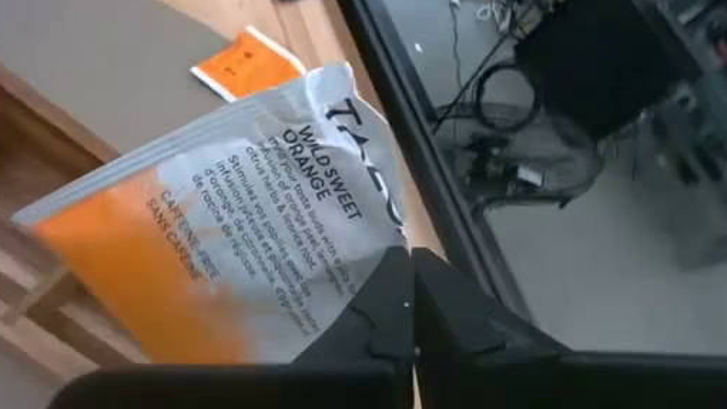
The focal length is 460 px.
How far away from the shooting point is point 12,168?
21.0cm

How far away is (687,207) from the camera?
2491mm

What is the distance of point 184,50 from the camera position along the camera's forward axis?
11.79 inches

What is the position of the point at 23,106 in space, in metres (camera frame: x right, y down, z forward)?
(-0.141, -0.041, 0.189)

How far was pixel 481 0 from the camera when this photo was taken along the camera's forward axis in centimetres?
238.8

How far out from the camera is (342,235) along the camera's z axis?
105 millimetres

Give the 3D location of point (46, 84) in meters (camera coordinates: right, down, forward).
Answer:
(-0.169, -0.064, 0.243)

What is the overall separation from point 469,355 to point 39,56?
286mm

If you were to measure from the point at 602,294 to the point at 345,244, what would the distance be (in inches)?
78.63

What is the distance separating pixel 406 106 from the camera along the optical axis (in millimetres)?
365

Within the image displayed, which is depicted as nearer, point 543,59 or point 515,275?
point 515,275

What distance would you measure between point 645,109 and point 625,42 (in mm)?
285

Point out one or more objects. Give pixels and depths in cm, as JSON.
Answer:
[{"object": "orange-and-white square tea-bag packet", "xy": [221, 228], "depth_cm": 10.0}]

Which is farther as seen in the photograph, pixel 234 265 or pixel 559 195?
pixel 559 195

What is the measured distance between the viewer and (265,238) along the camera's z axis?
0.337ft

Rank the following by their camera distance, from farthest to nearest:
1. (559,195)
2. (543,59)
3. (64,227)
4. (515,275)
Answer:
(543,59)
(515,275)
(559,195)
(64,227)

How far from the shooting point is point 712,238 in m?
2.360

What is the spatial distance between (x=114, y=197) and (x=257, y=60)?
0.240m
